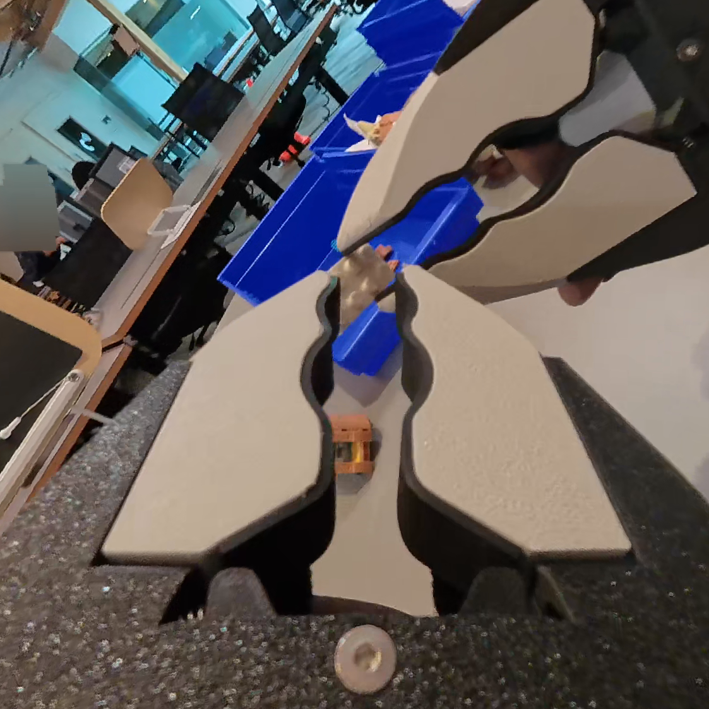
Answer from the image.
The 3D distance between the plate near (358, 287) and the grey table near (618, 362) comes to 229 millimeters.
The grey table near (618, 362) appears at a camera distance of 316 millimeters.
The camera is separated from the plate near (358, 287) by 159 millimeters.
